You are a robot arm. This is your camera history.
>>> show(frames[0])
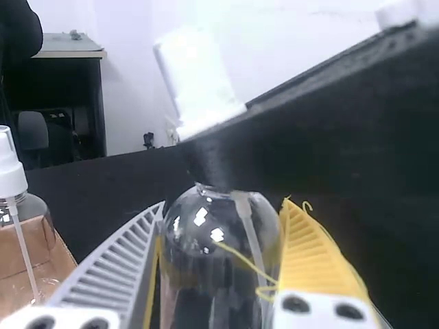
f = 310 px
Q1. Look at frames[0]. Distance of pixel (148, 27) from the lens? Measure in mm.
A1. Approximately 1600 mm.

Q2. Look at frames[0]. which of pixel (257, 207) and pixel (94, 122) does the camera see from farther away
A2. Farther: pixel (94, 122)

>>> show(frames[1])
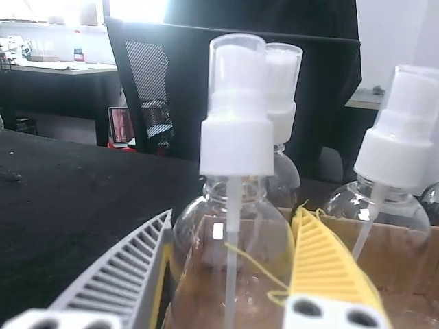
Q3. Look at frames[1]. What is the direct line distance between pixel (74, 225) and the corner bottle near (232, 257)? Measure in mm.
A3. Close to 211 mm.

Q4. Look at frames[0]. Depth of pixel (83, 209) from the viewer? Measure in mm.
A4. Depth: 410 mm.

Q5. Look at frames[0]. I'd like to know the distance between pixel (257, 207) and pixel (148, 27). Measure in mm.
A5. They're about 1680 mm apart.

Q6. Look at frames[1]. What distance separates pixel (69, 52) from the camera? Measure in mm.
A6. It's about 2429 mm away.

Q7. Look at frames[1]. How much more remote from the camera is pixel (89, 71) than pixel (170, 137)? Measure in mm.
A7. Something like 1454 mm.

